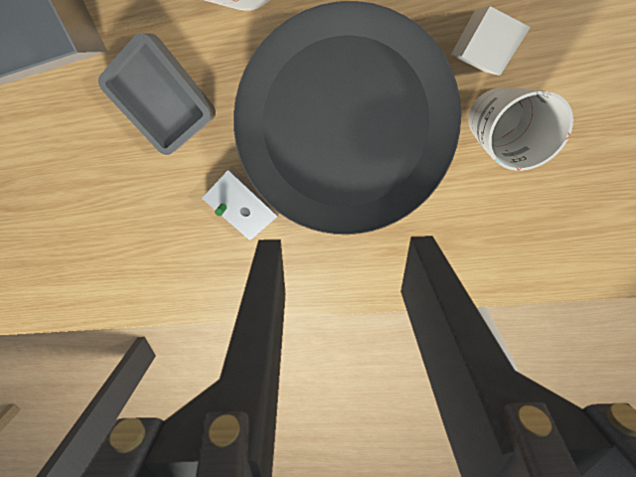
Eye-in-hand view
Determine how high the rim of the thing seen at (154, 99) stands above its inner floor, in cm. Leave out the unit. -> 0.8
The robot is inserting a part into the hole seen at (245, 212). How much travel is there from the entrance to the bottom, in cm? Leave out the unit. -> 0.5
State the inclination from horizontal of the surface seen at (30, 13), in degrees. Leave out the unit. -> 0
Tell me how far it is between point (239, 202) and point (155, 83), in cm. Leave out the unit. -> 11.7
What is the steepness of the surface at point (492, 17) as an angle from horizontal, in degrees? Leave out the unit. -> 1
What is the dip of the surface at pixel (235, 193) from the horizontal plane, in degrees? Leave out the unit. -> 0
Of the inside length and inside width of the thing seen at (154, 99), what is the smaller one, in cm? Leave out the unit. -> 5.2
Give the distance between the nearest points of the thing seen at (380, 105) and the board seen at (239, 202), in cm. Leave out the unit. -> 1.3
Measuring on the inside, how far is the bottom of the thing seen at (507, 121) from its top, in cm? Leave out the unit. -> 5.7
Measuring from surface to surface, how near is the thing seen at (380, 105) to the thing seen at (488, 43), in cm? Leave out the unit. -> 0.7
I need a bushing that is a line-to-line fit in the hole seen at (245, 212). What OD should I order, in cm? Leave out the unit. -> 1.0
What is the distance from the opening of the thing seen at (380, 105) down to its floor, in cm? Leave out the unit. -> 2.1
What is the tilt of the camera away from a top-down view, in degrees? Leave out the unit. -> 31
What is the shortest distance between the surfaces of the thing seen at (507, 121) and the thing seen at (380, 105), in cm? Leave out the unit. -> 1.0
